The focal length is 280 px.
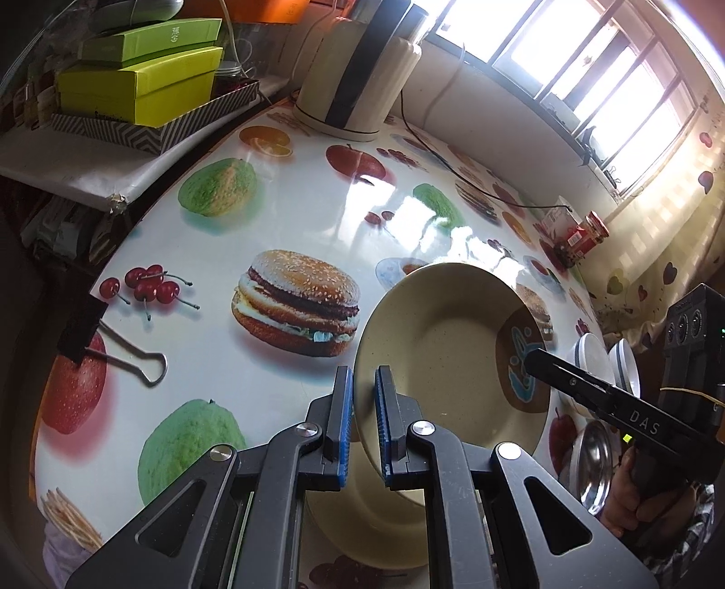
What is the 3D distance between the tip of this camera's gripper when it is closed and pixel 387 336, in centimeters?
2.4

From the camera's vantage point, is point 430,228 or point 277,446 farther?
point 430,228

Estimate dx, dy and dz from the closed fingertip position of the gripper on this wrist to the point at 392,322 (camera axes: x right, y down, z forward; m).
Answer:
(0.016, -0.025, 0.008)

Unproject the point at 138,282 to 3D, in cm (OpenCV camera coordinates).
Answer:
(-16.1, -1.6, 15.4)

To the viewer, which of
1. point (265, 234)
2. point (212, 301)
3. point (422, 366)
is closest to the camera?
point (422, 366)

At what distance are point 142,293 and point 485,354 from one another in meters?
0.237

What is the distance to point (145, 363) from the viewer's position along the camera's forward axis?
0.135m

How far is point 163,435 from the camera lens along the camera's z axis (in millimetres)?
120

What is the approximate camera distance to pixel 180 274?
172 mm

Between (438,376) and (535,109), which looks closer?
(438,376)

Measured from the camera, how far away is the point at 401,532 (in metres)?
0.134

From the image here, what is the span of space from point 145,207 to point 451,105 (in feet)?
1.965

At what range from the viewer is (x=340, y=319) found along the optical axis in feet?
0.682

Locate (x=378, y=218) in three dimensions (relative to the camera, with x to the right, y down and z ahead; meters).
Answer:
(0.019, -0.090, 0.284)

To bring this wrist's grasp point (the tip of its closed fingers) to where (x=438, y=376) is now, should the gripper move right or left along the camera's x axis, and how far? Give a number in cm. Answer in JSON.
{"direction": "right", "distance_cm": 4.4}

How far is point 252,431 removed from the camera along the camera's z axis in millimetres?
145

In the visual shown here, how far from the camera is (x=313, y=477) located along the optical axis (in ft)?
0.212

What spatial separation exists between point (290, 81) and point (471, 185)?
0.432 m

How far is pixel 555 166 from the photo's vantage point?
0.514 meters

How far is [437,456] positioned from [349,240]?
213 millimetres

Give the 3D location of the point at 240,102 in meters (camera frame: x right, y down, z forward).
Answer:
(-0.179, -0.301, 0.307)

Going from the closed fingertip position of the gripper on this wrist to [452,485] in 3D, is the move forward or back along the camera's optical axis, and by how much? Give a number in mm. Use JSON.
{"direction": "back", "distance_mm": 77}

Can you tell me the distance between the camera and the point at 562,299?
1.302ft

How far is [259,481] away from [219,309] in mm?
144

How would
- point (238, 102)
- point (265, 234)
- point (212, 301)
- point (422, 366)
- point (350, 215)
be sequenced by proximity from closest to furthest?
1. point (422, 366)
2. point (212, 301)
3. point (265, 234)
4. point (350, 215)
5. point (238, 102)

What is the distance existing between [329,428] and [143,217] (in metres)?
0.231
